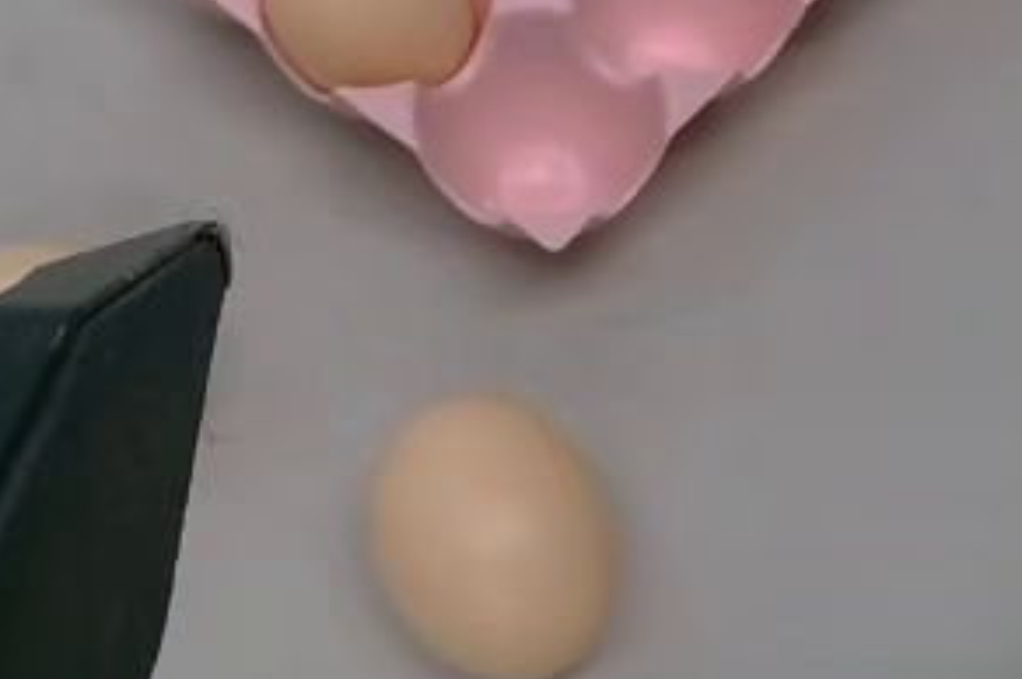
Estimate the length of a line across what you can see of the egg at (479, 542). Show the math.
Real span ≈ 3.8 cm
Edge pixels: (369, 542), (617, 542)
Apparent span = 617 - 369 = 248 px
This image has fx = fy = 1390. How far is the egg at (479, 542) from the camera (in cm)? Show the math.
Distance = focal length · real span / apparent span = 1390 · 3.8 / 248 = 21.3 cm
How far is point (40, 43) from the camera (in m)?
0.30
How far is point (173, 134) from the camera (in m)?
0.29
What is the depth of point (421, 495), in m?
0.20
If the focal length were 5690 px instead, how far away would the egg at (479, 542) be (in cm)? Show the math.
Distance = focal length · real span / apparent span = 5690 · 3.8 / 248 = 87.2 cm
